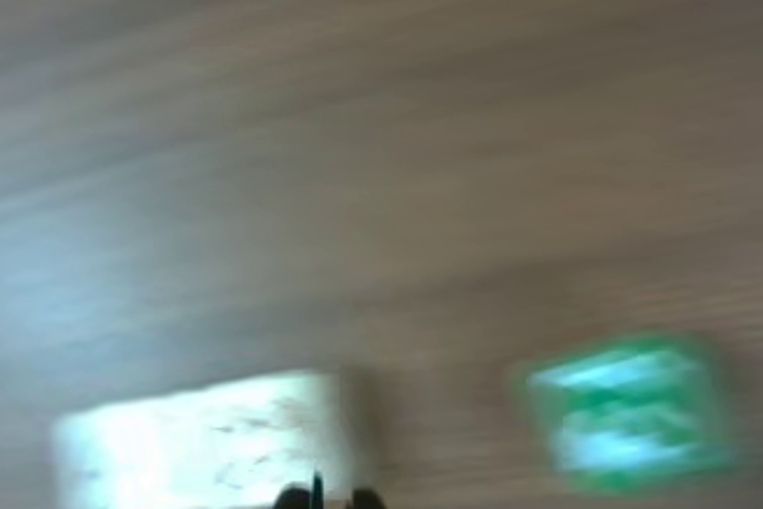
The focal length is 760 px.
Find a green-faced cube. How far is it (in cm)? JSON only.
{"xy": [626, 396], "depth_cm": 16.3}
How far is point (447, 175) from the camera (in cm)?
20.6
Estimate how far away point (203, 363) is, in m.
0.217
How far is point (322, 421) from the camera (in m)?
0.178
